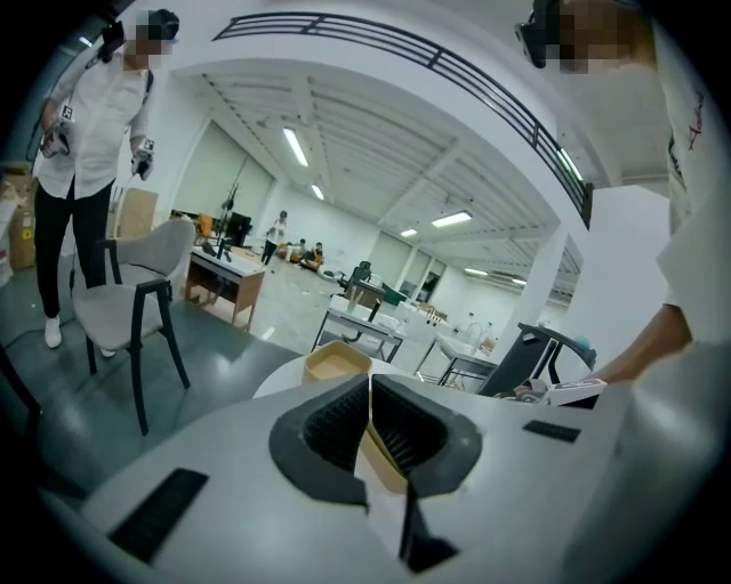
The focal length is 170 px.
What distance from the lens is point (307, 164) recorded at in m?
3.017

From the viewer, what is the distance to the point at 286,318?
2.289 meters

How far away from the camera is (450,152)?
4.997 feet

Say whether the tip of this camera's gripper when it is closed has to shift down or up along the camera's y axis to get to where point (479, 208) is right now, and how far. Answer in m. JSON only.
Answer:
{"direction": "up", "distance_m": 1.467}

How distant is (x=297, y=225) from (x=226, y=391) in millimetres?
5295

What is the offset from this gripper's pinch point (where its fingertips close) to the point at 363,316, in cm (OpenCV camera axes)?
(-4.7, 18.0, 131.9)

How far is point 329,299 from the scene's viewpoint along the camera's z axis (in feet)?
13.055

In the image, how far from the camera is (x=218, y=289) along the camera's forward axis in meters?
1.263

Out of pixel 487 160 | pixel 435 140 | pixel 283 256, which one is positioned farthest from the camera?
pixel 283 256

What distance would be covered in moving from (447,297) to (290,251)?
5.252 metres

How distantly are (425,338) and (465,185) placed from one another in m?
3.504

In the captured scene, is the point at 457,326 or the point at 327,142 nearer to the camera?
the point at 327,142

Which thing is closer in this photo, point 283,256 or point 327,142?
point 327,142

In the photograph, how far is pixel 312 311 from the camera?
2.915 m

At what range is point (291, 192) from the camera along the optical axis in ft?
15.868

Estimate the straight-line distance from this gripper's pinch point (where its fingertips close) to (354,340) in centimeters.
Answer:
154.2

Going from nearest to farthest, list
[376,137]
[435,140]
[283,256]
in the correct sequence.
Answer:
1. [435,140]
2. [376,137]
3. [283,256]

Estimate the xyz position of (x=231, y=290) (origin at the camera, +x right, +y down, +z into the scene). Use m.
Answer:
(-1.222, 0.014, 1.302)

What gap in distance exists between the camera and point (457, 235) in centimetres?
413.0

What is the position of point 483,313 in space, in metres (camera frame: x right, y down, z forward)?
(3.690, 0.784, 4.906)

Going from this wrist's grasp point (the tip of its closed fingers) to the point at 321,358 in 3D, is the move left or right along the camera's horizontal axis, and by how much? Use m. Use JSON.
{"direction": "left", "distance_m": 0.116}

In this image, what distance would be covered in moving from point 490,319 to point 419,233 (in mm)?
3584

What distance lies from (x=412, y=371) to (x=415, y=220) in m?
4.049

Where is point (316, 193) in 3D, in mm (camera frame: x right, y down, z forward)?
(-1528, -2844, 4631)

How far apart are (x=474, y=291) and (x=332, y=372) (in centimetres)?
576.8

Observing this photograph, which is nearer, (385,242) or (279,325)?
(279,325)

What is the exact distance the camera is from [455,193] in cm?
253.8
